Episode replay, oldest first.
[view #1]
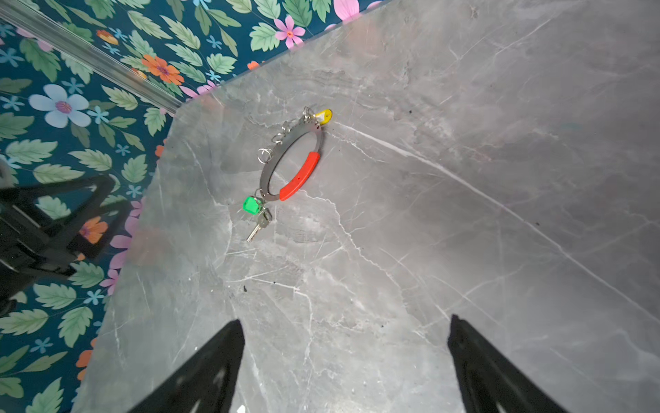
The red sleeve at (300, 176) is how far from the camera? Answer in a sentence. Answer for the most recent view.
Measured from the camera, the red sleeve at (300, 176) is 31.4 centimeters away.
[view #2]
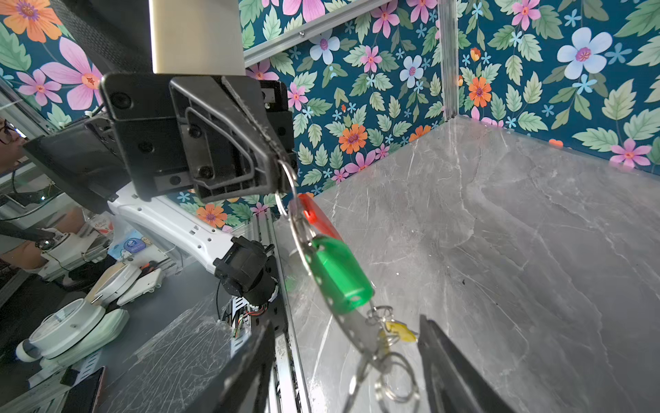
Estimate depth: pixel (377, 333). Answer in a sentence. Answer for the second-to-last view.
The range from the camera to pixel (377, 333) is 21.4 centimeters.
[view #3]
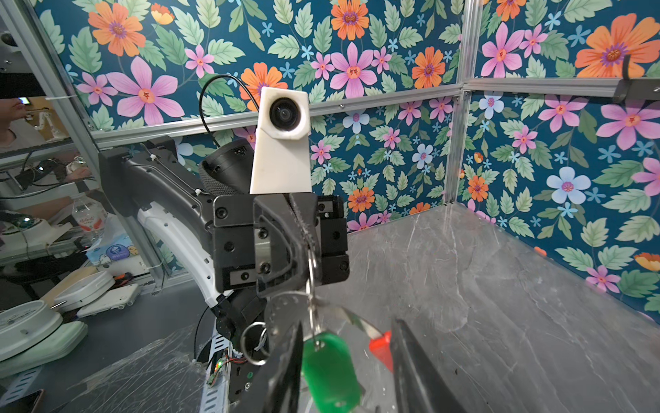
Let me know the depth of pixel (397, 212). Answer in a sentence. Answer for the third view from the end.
The picture puts pixel (397, 212) at a depth of 23.9 centimeters.
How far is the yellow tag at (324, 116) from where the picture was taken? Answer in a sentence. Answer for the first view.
The camera depth at the yellow tag at (324, 116) is 33.3 centimeters.
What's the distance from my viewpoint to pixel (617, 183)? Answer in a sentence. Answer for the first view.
The range from the camera to pixel (617, 183) is 16.4 centimeters.
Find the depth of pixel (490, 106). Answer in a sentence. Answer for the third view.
Looking through the camera, pixel (490, 106) is about 72.2 centimeters away.
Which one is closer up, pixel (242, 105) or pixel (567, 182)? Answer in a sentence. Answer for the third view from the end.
Between pixel (242, 105) and pixel (567, 182), the lens is nearest to pixel (567, 182).
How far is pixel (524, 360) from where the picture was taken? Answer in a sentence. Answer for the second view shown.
The camera depth at pixel (524, 360) is 30.7 centimeters.
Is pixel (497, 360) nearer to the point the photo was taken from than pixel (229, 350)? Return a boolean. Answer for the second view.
true
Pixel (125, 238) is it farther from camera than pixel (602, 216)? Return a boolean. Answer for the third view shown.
true
